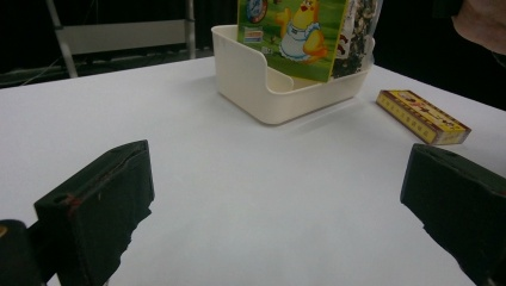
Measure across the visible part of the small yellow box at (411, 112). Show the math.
Actual size ≈ 13.0 cm
Endpoints: (380, 92), (460, 143)
Size in the image = sqrt((460 - 380)^2 + (143 - 92)^2) = 95 px
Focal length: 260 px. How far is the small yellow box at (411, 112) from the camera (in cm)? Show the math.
Depth = focal length * actual size / size in the image = 260 * 13.0 / 95 = 35.6 cm
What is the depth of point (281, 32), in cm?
32.3
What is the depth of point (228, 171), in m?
0.259
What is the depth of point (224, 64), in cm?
34.4
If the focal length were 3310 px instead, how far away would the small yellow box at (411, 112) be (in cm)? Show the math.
Depth = focal length * actual size / size in the image = 3310 * 13.0 / 95 = 452.9 cm
